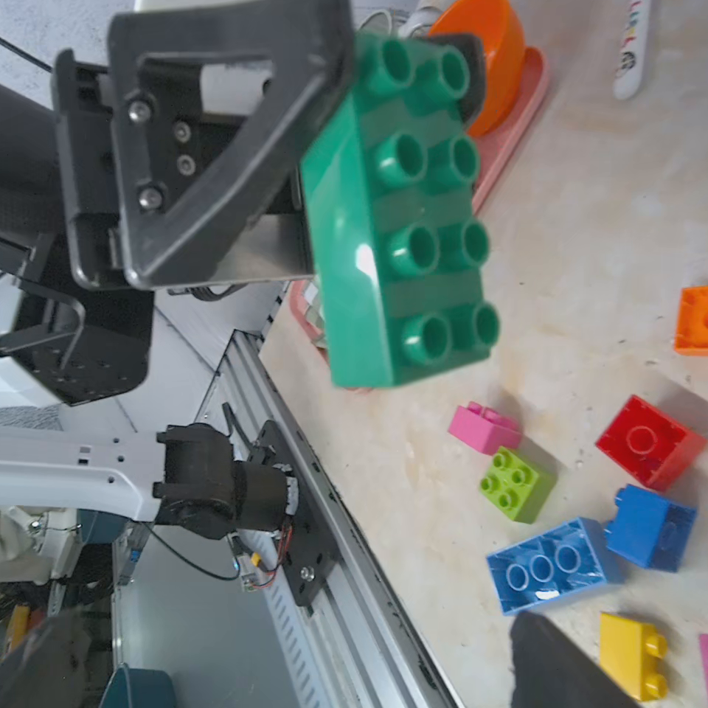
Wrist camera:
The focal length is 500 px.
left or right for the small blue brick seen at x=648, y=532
right
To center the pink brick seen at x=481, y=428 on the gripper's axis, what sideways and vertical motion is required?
right by 11.6 cm; down by 10.0 cm
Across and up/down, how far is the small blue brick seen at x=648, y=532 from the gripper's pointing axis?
right by 16.0 cm; down by 8.5 cm
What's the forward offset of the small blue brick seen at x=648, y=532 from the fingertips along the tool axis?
approx. 10.6 cm
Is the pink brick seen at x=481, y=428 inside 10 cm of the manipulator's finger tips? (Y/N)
N
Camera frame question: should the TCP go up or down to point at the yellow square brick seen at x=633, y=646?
down
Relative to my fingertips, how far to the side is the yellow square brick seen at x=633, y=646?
right by 15.7 cm
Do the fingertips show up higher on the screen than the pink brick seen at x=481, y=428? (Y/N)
N
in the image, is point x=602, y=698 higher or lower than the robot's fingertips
lower
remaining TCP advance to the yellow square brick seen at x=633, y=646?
approx. 8.8 cm
